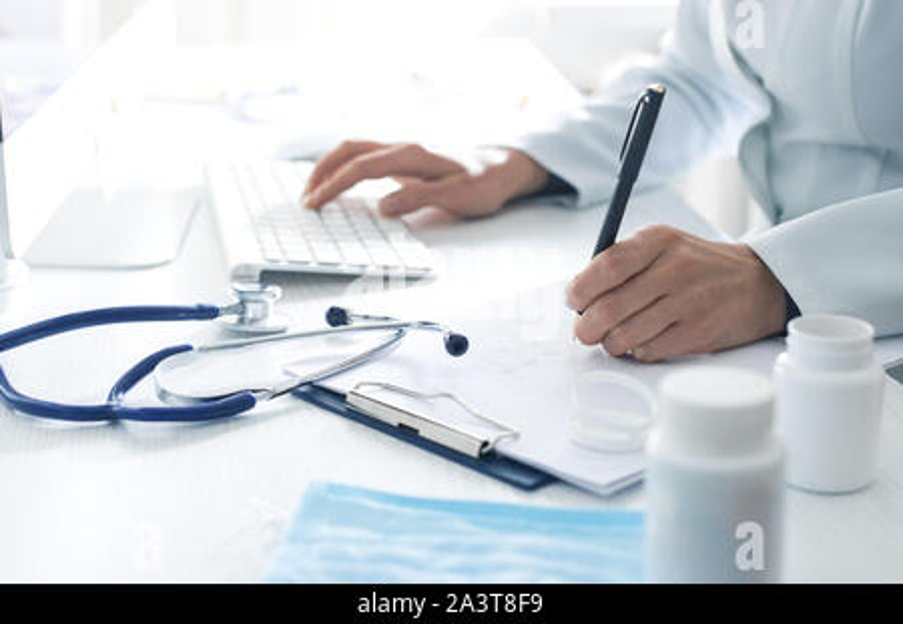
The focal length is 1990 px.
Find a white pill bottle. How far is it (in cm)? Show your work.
Position in the image: (715, 480)
Edges: (713, 580), (715, 368)
Size in pixels = √((715 − 713)² + (580 − 368)²) = 212 px
Real size ≈ 8.3 cm
Distance = focal length × real size ÷ size in pixels = 1990 × 8.3 ÷ 212 = 77.9 cm
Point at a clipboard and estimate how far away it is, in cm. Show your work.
Position in the image: (430, 444)
Edges: (295, 390), (548, 484)
Size in pixels = √((548 − 295)² + (484 − 390)²) = 270 px
Real size ≈ 12.7 cm
Distance = focal length × real size ÷ size in pixels = 1990 × 12.7 ÷ 270 = 93.6 cm
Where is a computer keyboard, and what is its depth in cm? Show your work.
Position in the image: (322, 227)
Edges: (229, 175), (430, 271)
Size in pixels = √((430 − 229)² + (271 − 175)²) = 223 px
Real size ≈ 14.3 cm
Distance = focal length × real size ÷ size in pixels = 1990 × 14.3 ÷ 223 = 127.6 cm
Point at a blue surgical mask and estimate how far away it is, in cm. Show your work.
Position in the image: (452, 540)
Edges: (287, 536), (641, 548)
Size in pixels = √((641 − 287)² + (548 − 536)²) = 354 px
Real size ≈ 15.4 cm
Distance = focal length × real size ÷ size in pixels = 1990 × 15.4 ÷ 354 = 86.6 cm
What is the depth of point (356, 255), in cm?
122.7
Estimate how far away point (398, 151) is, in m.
1.370
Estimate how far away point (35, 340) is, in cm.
106.9
